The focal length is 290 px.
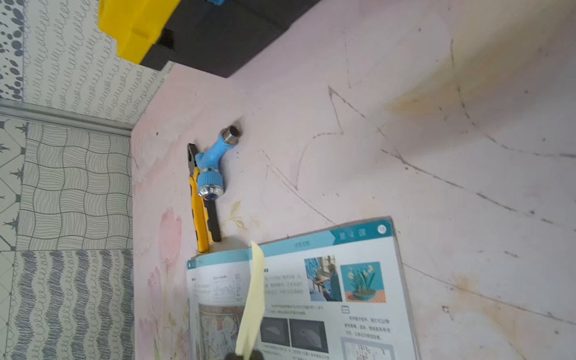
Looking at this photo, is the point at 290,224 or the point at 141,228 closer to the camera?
the point at 290,224

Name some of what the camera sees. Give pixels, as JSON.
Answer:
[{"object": "note", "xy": [253, 301]}]

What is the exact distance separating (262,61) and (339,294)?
276 millimetres

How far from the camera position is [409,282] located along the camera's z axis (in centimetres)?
23.2

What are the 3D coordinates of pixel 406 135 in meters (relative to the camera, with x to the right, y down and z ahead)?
(0.088, -0.031, 0.247)

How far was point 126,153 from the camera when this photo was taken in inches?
32.82

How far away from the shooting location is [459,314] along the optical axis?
0.208 meters

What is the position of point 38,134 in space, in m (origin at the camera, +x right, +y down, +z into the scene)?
(-0.658, -0.113, 0.682)

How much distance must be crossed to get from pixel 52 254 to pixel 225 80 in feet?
1.965

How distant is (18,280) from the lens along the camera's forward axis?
22.12 inches

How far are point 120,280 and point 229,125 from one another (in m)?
0.571

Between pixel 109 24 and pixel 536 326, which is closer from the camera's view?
pixel 536 326

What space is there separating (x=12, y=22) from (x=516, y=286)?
0.765 m

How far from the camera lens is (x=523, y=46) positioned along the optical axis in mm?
206

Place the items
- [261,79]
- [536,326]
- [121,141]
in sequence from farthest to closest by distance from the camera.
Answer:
[121,141] > [261,79] > [536,326]

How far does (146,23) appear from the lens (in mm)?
286

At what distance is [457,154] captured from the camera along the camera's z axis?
221 mm

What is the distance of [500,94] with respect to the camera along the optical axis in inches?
8.26
